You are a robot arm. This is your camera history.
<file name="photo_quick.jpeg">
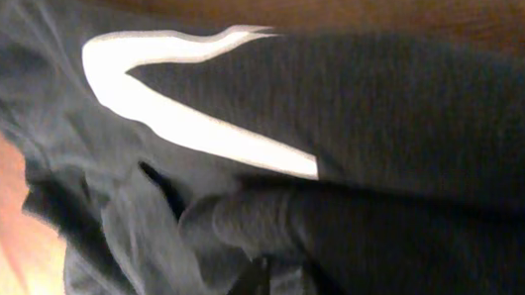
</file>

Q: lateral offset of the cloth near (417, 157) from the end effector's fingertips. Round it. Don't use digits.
Three centimetres right.

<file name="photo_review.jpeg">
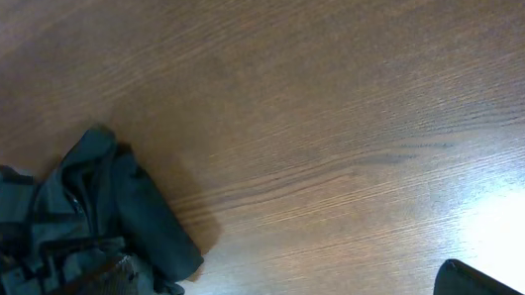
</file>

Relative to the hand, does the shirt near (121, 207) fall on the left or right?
Left.

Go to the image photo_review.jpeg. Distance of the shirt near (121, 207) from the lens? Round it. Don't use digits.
Thirty-six centimetres.

